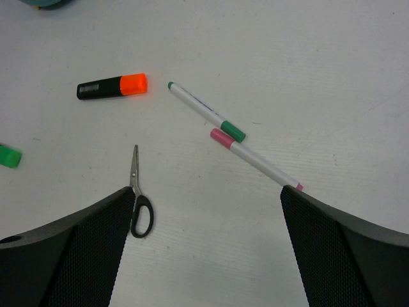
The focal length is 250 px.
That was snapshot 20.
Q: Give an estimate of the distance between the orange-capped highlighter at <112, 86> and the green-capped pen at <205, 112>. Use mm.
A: ~135 millimetres
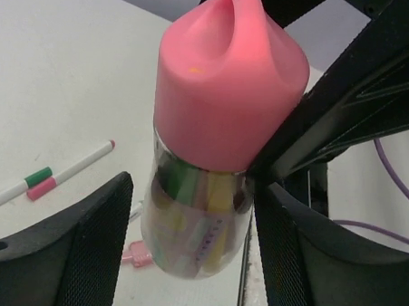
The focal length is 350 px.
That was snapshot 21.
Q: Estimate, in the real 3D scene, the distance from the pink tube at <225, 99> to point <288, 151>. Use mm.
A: It comes to 26 millimetres.
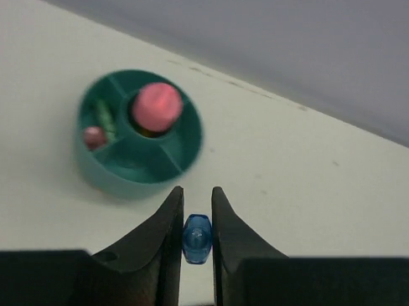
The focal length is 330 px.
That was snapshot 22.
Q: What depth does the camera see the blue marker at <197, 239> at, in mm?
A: 120 millimetres.
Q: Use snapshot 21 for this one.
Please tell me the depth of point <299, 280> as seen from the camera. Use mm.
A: That's 78 millimetres.
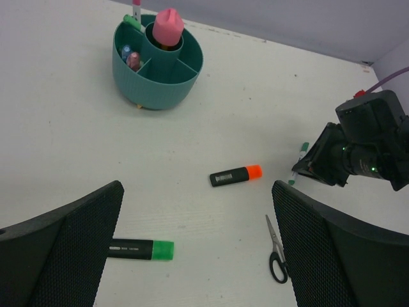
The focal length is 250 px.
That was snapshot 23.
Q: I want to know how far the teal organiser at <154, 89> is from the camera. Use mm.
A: It's roughly 393 millimetres from the lens.
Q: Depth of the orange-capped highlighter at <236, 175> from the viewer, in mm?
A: Roughly 461 millimetres from the viewpoint.
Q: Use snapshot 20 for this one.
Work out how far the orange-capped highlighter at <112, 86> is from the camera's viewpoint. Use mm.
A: Maybe 338 millimetres.
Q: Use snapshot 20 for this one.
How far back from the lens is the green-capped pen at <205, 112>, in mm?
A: 313 millimetres from the camera.
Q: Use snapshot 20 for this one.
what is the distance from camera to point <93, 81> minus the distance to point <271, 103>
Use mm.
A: Roughly 49 millimetres farther from the camera.
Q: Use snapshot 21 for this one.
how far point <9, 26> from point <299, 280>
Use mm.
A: About 587 millimetres.
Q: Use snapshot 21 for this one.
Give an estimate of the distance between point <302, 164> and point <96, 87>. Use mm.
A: roughly 459 millimetres
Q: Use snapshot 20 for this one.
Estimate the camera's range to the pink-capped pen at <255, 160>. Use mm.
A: The camera is 290 millimetres from the pink-capped pen at <255, 160>.
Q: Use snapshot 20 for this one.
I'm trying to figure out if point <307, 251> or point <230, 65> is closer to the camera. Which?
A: point <307, 251>
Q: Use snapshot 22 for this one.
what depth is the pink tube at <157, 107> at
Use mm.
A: Close to 332 millimetres.
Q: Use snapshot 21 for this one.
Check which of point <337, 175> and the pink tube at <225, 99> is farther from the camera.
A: Point <337, 175>, I'd say.
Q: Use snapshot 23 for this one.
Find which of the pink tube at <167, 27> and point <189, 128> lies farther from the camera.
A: Farther: point <189, 128>
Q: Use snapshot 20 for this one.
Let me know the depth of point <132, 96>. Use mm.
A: The camera is 345 millimetres from point <132, 96>.
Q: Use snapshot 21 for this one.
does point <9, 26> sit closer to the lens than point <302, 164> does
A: no
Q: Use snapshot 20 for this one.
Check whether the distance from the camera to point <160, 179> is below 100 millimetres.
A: no
